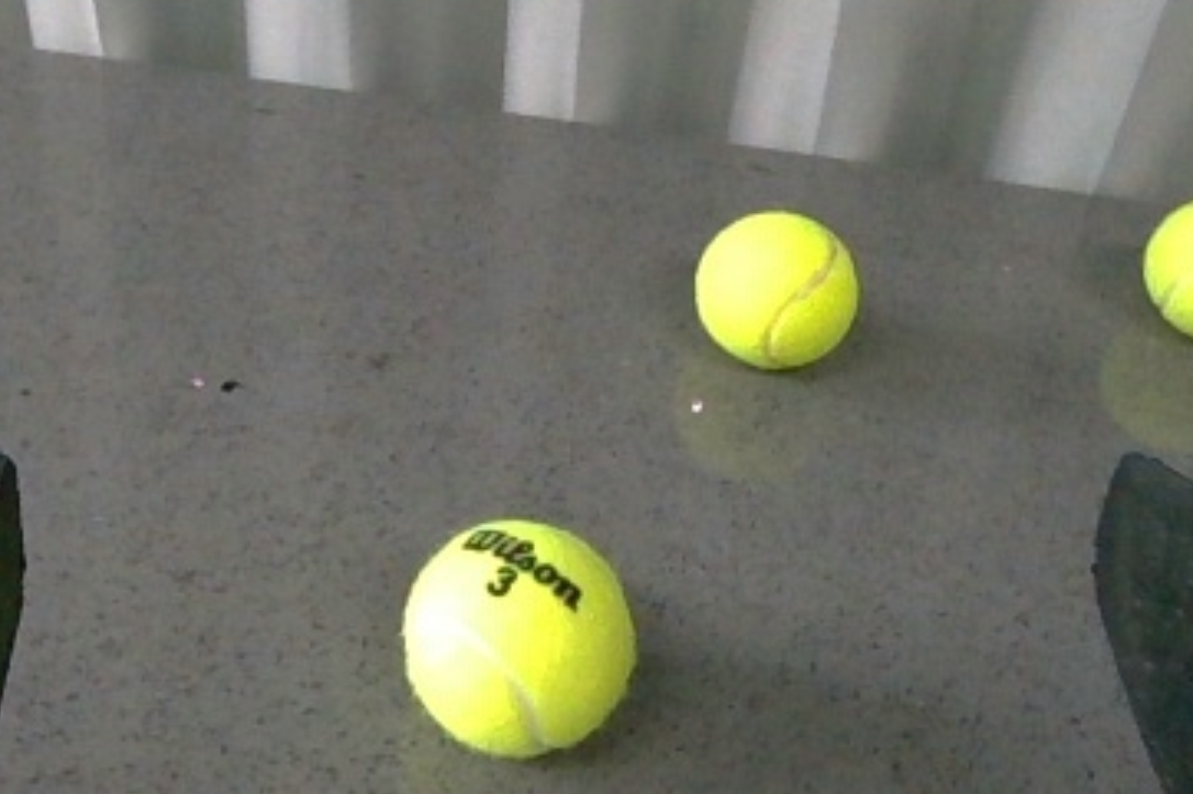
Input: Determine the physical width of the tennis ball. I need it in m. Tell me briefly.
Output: Around 0.068 m, I'd say.
